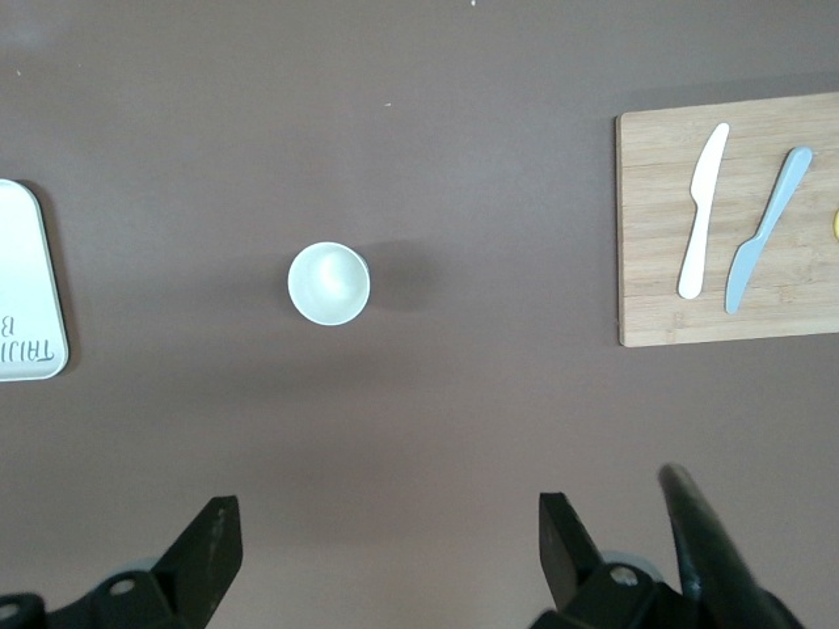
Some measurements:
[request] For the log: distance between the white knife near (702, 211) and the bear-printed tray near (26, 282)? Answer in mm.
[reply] roughly 727 millimetres
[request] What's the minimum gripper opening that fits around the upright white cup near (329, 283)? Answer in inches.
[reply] That'd be about 3.2 inches.
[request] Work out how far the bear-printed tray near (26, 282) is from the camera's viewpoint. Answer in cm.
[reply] I'd estimate 55.9 centimetres.
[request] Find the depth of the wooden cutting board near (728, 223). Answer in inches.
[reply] It's about 20.1 inches away.
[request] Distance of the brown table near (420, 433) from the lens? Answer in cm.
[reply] Around 57.8 centimetres.
